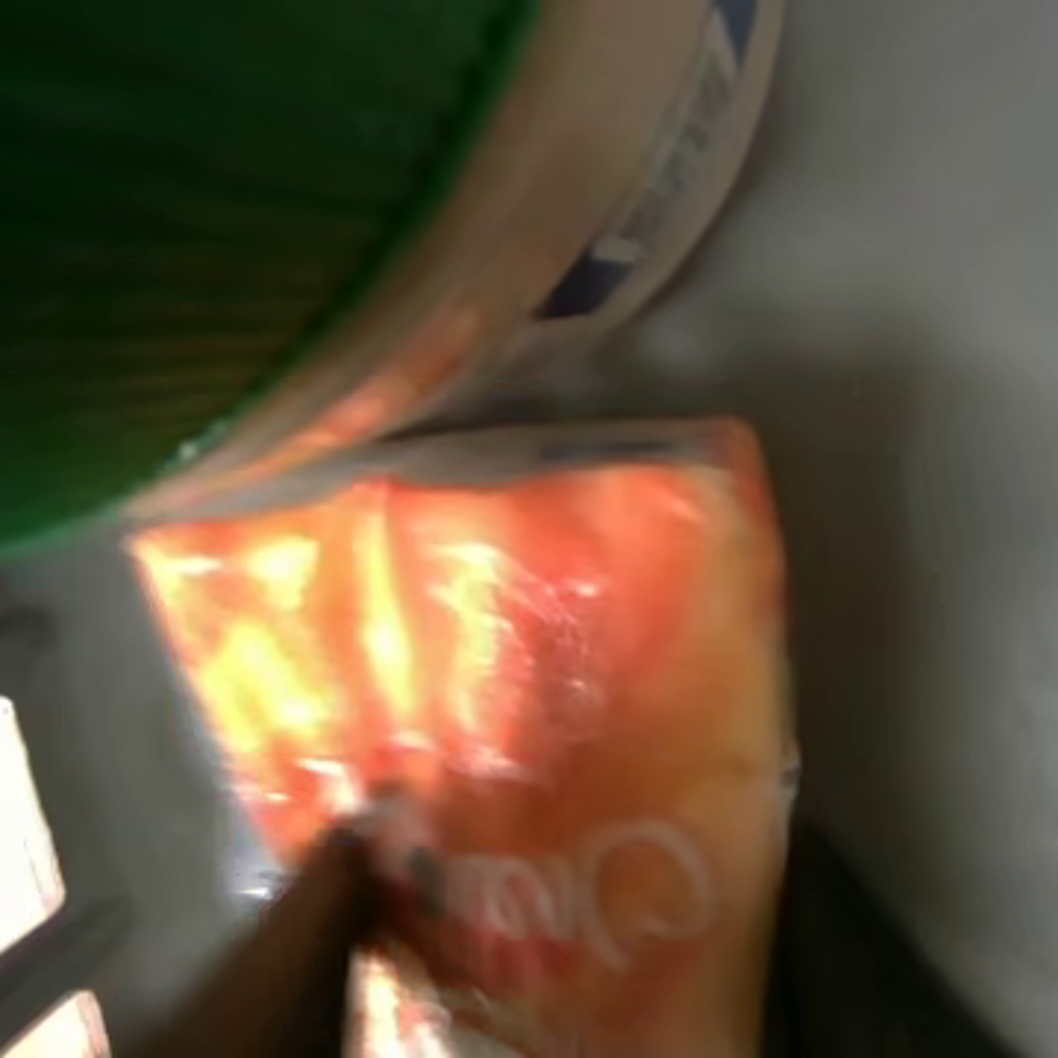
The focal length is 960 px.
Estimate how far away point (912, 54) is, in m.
0.078
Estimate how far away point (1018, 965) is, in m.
0.095
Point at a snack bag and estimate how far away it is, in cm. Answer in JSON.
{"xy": [477, 633], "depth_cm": 7.4}
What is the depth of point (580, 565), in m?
0.072
